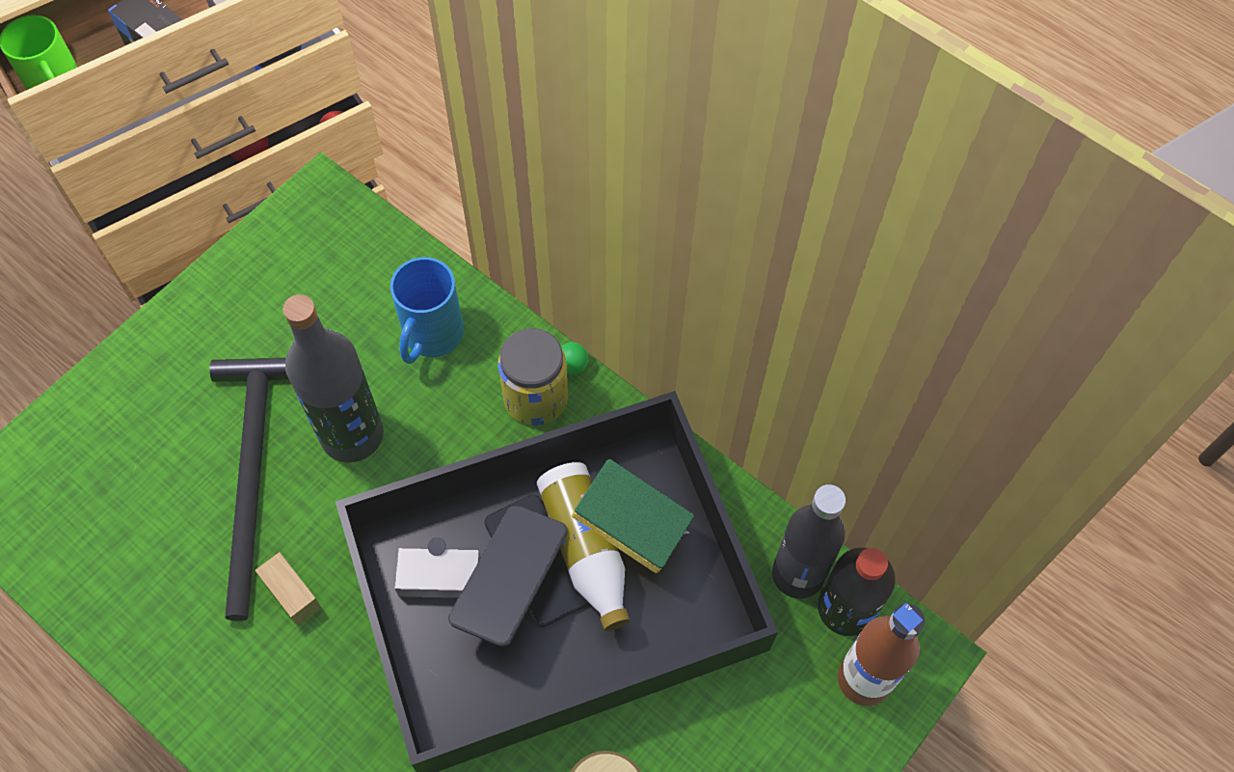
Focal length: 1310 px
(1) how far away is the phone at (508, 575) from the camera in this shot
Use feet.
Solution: 4.6
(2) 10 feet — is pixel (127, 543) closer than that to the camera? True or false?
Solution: true
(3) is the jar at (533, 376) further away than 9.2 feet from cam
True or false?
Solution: false
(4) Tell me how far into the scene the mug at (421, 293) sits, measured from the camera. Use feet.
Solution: 5.3
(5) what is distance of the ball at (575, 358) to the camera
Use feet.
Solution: 5.1
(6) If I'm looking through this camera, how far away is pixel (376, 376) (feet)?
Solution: 5.2
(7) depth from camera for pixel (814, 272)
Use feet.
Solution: 5.2
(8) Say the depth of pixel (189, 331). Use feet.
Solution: 5.3
